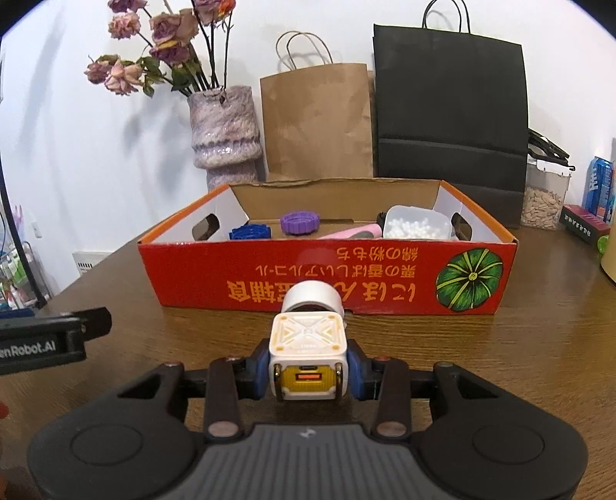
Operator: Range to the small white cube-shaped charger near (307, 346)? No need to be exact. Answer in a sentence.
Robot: The small white cube-shaped charger near (307, 346) lies at roughly 0.13 meters from the camera.
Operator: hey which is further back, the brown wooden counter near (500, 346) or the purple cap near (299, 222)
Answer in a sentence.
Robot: As for the brown wooden counter near (500, 346) and the purple cap near (299, 222), the farther away is the purple cap.
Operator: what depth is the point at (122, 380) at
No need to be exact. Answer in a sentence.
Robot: The z-distance from the camera to the point at (122, 380) is 0.18 meters.
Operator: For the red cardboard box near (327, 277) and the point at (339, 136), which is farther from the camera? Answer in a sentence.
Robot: Between the red cardboard box near (327, 277) and the point at (339, 136), the one lying at greater depth is the point at (339, 136).
